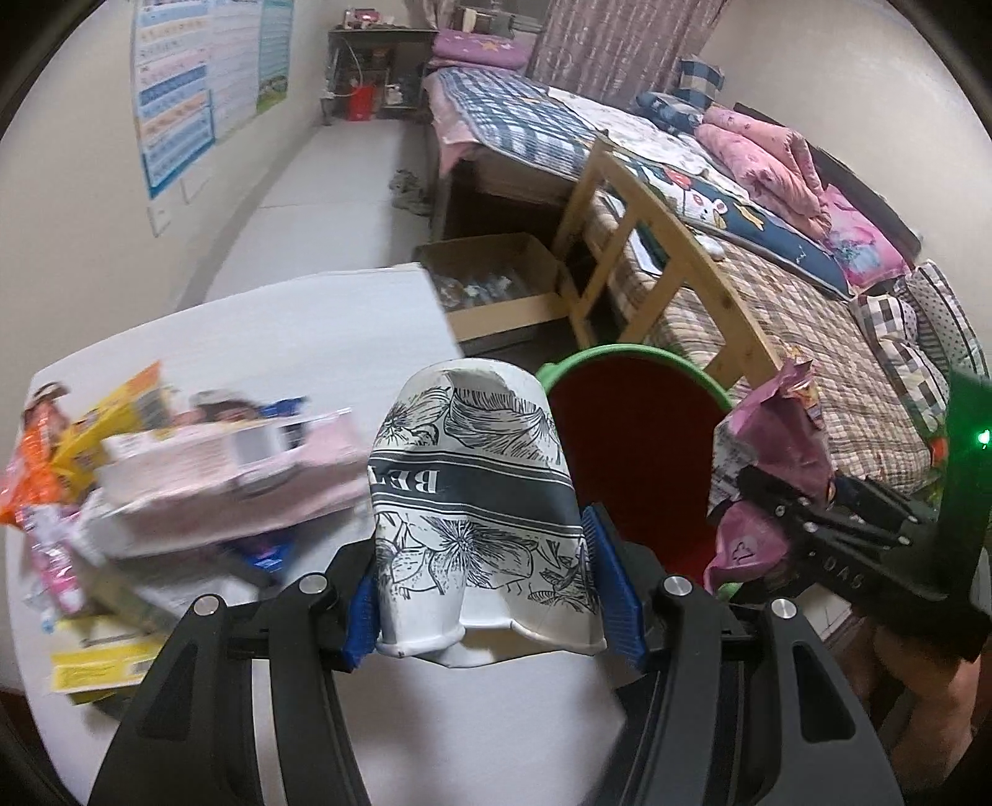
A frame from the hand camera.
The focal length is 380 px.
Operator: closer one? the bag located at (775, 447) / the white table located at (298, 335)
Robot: the bag
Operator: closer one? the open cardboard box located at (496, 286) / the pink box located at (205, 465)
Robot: the pink box
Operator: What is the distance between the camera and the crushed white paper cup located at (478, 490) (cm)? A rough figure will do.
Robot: approximately 10 centimetres
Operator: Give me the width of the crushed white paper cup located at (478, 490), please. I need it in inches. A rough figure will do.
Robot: approximately 2 inches
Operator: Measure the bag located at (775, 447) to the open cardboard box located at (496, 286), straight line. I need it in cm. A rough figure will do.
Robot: approximately 79 centimetres
